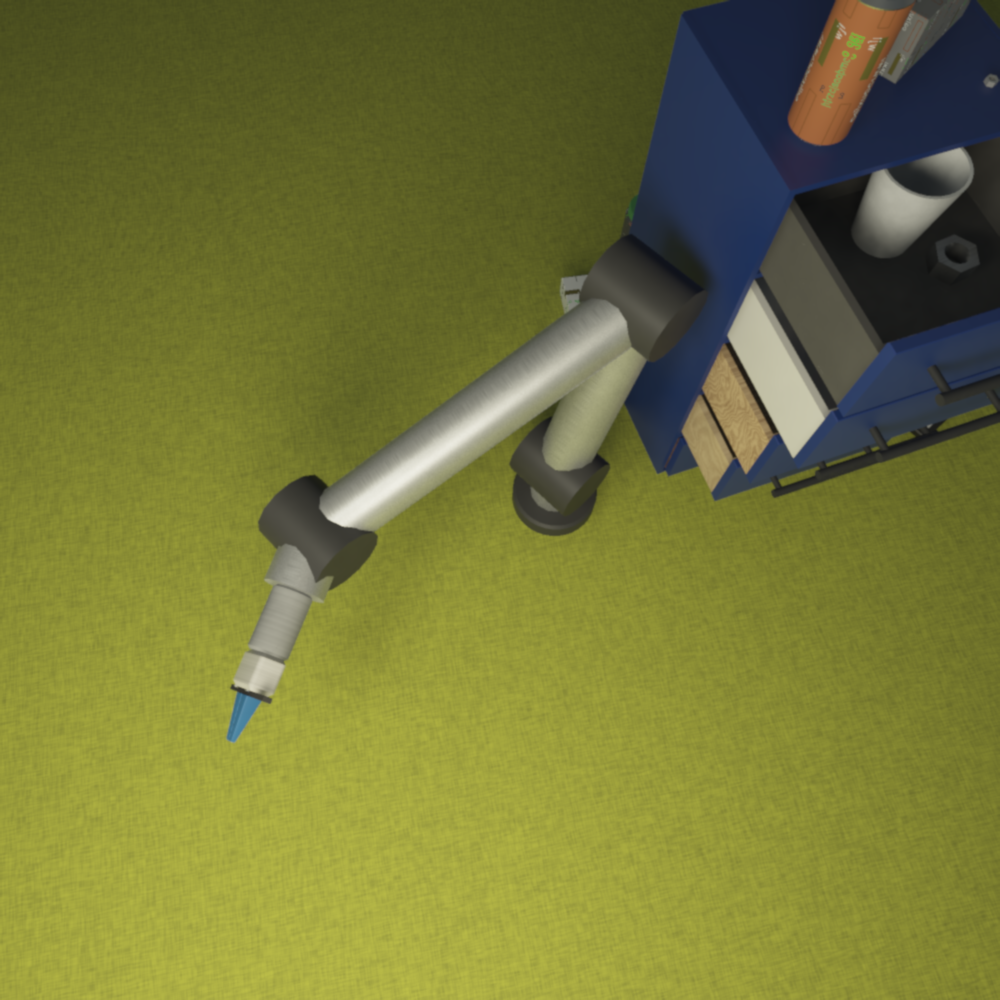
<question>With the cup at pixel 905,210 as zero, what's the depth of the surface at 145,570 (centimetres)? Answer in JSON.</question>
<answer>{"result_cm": 41.9}</answer>
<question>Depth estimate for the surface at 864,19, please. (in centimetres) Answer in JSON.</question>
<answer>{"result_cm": 61.0}</answer>
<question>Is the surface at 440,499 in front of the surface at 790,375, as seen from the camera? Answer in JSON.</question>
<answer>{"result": false}</answer>
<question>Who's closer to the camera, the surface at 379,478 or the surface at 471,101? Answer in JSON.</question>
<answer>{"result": "surface at 379,478"}</answer>
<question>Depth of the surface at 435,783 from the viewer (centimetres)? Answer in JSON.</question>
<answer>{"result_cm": 106.4}</answer>
